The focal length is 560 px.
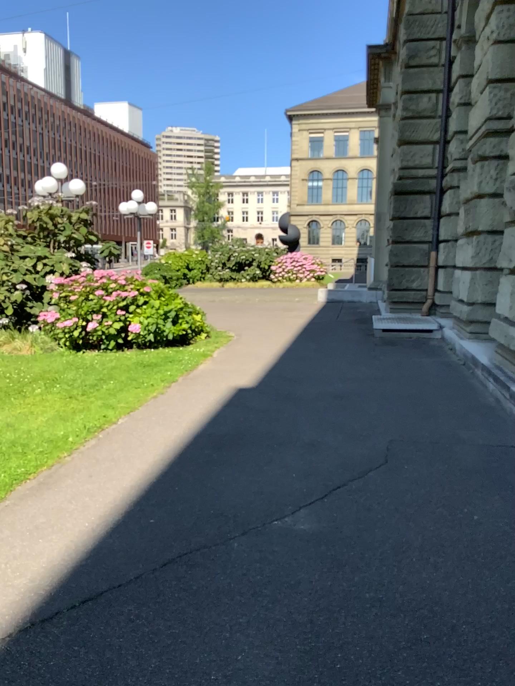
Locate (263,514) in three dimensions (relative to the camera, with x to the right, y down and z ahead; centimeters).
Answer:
(4, 104, 327)

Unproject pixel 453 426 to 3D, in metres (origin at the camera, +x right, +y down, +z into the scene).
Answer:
(1.68, 0.77, 4.80)

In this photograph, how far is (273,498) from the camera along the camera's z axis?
11.4 ft

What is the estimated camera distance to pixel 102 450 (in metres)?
4.22

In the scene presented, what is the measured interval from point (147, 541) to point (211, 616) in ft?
2.35

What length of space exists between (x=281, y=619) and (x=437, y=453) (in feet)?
7.43

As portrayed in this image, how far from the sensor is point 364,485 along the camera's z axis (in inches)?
144

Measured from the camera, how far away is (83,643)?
2207 millimetres

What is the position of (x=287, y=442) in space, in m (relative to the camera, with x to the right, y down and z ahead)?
(0.24, 0.85, 4.47)

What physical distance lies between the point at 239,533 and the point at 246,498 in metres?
0.43

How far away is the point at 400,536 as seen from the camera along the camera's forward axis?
301cm

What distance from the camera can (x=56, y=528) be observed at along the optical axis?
122 inches

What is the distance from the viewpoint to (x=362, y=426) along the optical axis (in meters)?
4.83

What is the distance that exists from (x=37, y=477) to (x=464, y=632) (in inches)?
108

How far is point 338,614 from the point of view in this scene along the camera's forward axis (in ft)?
7.81

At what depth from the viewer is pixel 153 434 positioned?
4.61m

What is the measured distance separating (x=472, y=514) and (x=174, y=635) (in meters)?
1.87
